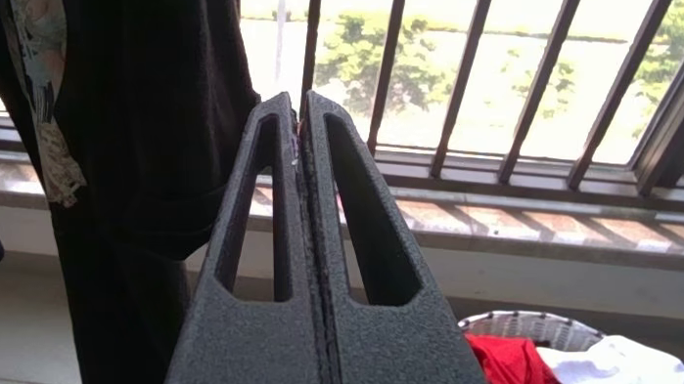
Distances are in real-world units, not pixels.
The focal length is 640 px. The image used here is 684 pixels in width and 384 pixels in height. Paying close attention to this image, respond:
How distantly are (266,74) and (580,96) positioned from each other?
533mm

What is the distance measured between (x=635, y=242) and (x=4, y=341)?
1.191m

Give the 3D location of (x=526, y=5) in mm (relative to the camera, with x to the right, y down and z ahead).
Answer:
(274, -286, 1005)

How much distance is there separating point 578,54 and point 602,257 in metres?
0.377

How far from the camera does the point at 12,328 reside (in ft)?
3.962

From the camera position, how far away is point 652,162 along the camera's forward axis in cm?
122.8

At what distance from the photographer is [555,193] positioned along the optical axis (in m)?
1.230

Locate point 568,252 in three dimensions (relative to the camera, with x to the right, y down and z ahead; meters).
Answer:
(0.389, 0.103, 1.220)

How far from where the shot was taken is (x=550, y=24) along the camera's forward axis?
103.1 cm

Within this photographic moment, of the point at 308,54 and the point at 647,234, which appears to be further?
the point at 647,234

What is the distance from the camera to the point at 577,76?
111.2cm

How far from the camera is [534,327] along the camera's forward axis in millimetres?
1028

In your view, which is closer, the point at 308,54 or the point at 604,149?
the point at 308,54

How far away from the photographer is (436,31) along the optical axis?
40.69 inches

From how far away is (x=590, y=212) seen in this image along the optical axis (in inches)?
49.58

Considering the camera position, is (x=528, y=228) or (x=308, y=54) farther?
(x=528, y=228)

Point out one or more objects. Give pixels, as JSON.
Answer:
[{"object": "laundry basket", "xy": [524, 326]}]

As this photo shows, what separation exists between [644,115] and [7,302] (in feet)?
4.132
